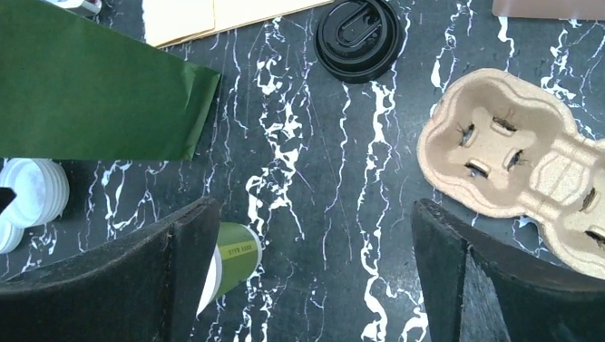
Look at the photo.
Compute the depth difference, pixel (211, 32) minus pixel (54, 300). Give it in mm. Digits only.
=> 405
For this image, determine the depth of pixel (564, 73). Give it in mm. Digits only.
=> 331
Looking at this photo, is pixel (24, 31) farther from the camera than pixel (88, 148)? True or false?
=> False
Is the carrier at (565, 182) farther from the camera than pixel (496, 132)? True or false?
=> False
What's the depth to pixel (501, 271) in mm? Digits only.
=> 74
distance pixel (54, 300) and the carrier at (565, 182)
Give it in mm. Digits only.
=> 311
